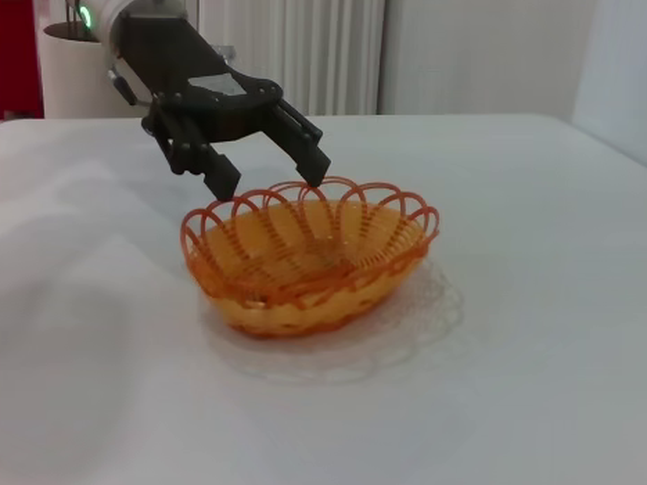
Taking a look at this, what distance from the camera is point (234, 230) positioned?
53.8 centimetres

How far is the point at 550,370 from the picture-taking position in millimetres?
464

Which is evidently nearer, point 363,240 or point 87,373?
point 87,373

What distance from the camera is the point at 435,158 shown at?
78.9 centimetres

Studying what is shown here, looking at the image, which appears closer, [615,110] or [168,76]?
[168,76]

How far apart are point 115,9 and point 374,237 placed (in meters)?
0.225

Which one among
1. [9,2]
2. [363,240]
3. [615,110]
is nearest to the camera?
[363,240]

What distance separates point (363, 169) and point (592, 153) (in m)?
0.247

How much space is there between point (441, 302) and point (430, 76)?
0.886 m

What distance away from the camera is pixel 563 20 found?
3.102ft

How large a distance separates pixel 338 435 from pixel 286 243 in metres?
0.181

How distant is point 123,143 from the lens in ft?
2.575

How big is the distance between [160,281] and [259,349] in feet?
0.336

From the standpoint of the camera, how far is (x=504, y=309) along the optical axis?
0.525 metres

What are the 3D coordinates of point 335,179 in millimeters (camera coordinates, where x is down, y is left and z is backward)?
(-52, -10, -688)

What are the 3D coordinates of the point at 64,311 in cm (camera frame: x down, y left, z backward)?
(4.0, 15.2, -49.4)

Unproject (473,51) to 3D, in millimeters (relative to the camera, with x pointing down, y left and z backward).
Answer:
(-270, -211, -1184)

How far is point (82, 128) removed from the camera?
81.8 centimetres

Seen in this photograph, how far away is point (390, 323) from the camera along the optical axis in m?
0.501

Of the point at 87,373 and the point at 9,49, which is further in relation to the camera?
the point at 9,49

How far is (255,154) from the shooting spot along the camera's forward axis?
77.4 cm

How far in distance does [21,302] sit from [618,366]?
1.134ft

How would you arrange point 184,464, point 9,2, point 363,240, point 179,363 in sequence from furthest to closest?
point 9,2
point 363,240
point 179,363
point 184,464
